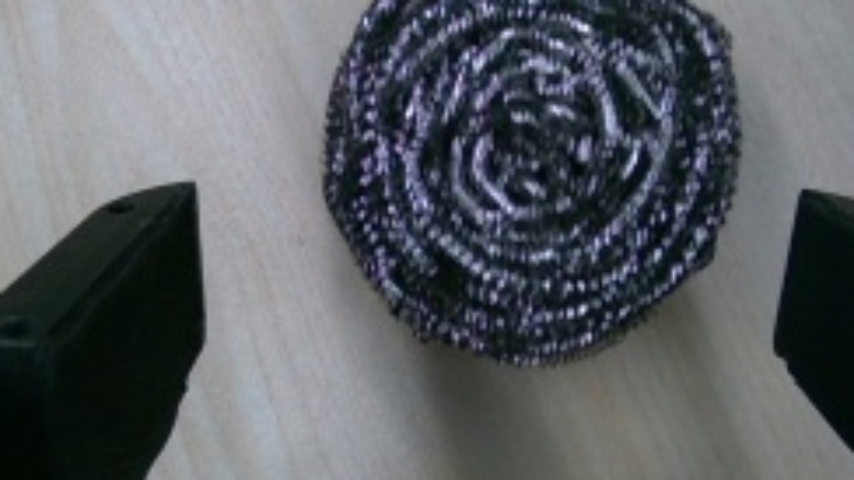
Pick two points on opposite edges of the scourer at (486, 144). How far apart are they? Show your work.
Physical span ≈ 5.4 cm
Endpoints: (326, 112), (731, 193)
Span in pixels = sqrt((731 - 326)^2 + (193 - 112)^2) = 413 px
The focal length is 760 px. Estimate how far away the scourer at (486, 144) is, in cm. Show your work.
Depth = focal length * physical span / span in pixels = 760 * 5.4 / 413 = 9.9 cm
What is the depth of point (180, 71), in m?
0.14
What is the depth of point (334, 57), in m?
0.14
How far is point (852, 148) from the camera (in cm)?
12.7
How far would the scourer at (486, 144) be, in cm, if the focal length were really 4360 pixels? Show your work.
Depth = focal length * physical span / span in pixels = 4360 * 5.4 / 413 = 57.0 cm
